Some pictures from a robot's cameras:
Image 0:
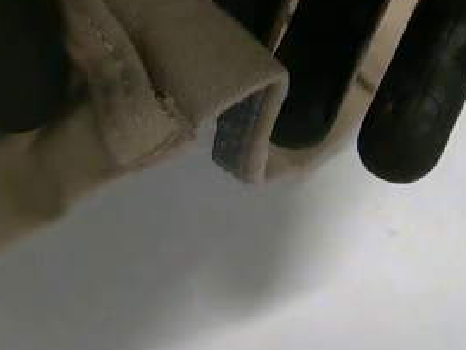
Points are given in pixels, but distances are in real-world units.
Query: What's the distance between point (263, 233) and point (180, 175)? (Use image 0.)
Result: ~2.5 cm
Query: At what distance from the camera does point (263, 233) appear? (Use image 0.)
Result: ~16.2 cm
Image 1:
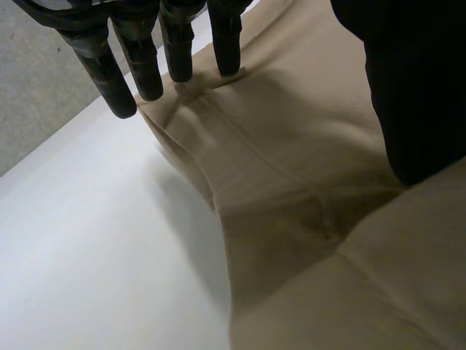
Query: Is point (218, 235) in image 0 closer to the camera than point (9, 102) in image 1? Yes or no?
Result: Yes
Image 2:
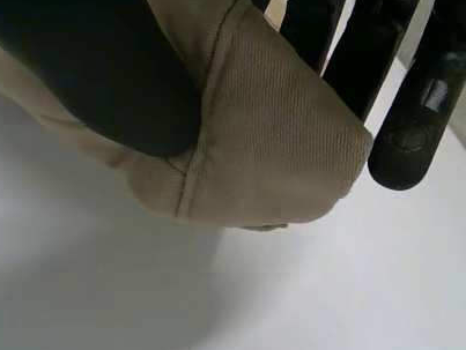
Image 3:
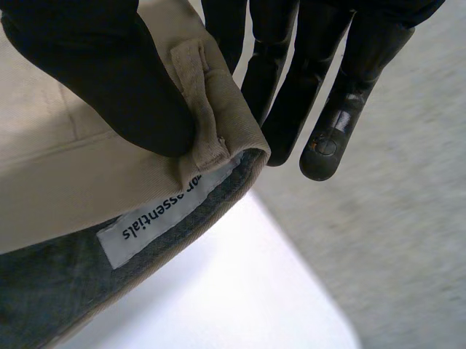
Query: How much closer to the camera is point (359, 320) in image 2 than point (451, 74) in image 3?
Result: 21.8 cm
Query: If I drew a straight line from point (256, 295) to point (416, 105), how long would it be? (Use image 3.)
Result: ~44.0 cm
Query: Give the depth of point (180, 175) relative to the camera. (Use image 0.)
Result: ~15.5 cm
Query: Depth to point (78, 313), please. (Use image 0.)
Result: ~12.3 cm
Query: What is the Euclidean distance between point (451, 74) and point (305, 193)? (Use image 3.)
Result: ~33.5 cm
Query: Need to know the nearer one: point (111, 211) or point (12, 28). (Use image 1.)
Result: Point (111, 211)
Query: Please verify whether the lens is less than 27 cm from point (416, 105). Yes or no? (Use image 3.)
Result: No
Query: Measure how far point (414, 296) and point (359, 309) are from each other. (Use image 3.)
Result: ~11.3 cm
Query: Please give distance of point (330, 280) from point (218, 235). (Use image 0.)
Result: ~3.3 cm
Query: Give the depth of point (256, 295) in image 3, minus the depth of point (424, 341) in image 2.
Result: 15.0 cm
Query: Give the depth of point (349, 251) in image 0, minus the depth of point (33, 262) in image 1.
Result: -4.3 cm
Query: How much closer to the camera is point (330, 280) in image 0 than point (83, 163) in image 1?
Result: 15.3 cm
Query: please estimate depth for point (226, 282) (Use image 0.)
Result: ~14.8 cm
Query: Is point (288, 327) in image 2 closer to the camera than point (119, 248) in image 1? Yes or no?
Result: No
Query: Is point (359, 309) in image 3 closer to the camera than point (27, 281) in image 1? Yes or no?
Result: No
